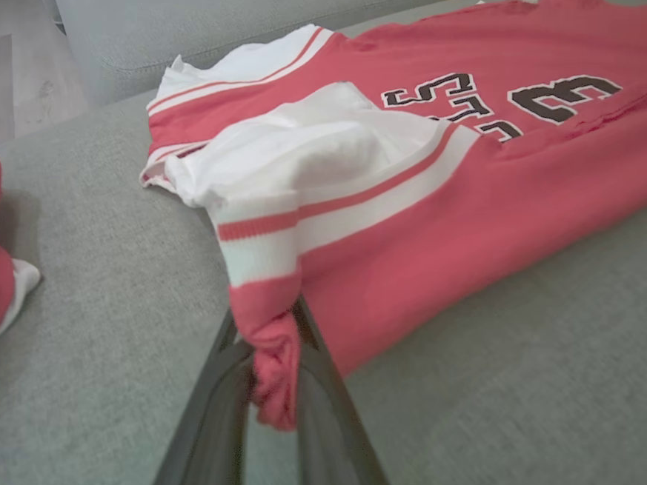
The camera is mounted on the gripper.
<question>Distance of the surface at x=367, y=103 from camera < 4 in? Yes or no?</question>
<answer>no</answer>
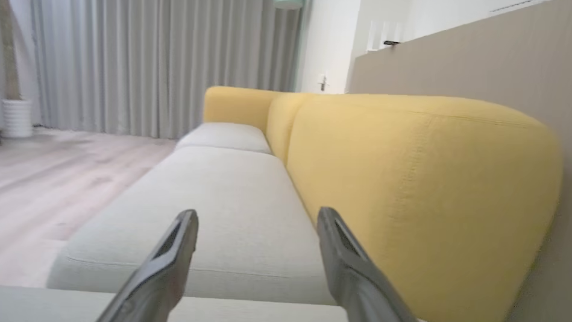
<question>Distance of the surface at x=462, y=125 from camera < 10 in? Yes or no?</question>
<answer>no</answer>
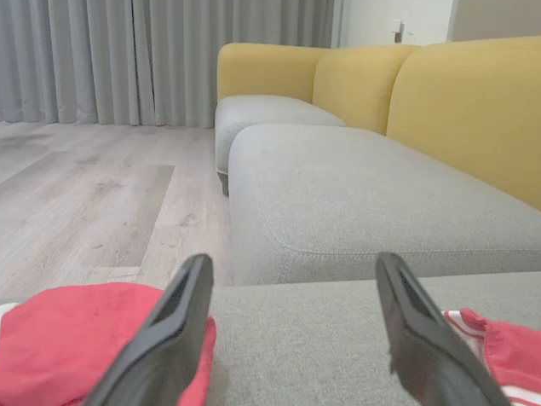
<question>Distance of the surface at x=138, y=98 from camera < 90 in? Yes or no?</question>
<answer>no</answer>
